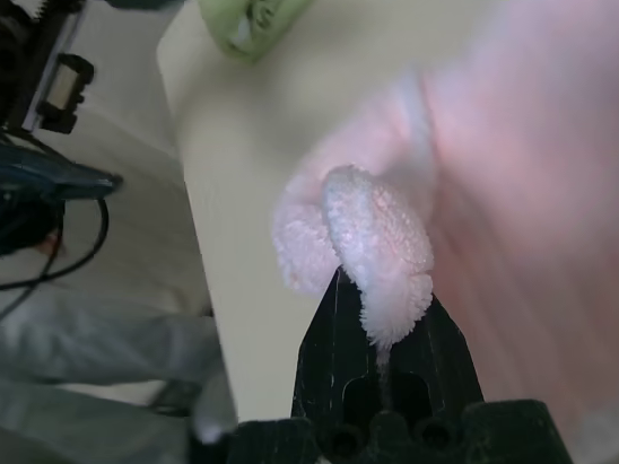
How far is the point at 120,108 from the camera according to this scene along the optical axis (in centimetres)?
87.3

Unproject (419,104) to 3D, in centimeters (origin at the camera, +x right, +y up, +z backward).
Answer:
(5.6, 6.5, -22.7)

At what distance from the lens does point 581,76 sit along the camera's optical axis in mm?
178

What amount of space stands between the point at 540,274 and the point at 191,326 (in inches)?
30.93

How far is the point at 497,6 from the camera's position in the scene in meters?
0.23

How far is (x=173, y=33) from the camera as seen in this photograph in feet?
1.71

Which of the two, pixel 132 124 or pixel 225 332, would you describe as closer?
pixel 225 332

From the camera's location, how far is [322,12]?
332 millimetres

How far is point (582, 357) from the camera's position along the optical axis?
140 millimetres

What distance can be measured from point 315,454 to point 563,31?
212 mm

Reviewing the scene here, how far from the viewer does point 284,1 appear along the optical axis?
34.5 cm

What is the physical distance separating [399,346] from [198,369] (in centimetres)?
83.0

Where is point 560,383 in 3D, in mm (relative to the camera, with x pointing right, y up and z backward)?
(82, -49, -141)

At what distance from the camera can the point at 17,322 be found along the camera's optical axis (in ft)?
2.23

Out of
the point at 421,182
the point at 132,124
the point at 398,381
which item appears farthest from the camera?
the point at 132,124

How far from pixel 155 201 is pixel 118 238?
0.12 metres

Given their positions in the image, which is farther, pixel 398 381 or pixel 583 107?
pixel 583 107

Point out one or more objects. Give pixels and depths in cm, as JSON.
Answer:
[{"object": "towel", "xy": [532, 192], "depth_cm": 16.7}]
